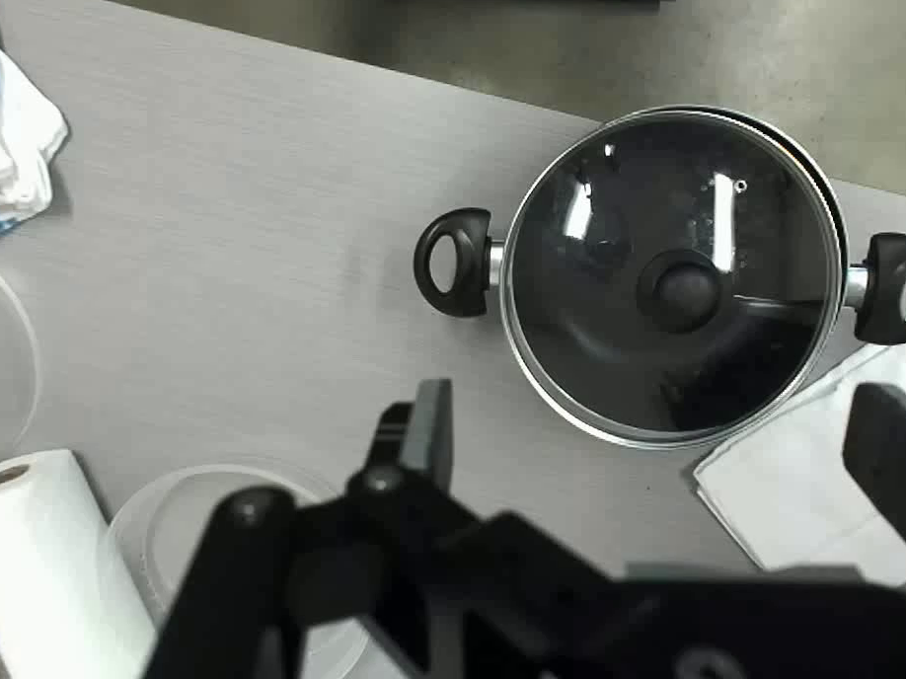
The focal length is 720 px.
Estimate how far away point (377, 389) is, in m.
0.67
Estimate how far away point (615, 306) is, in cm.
60.2
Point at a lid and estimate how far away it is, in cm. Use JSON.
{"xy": [609, 353], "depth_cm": 61.6}
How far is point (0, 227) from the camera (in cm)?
63.3
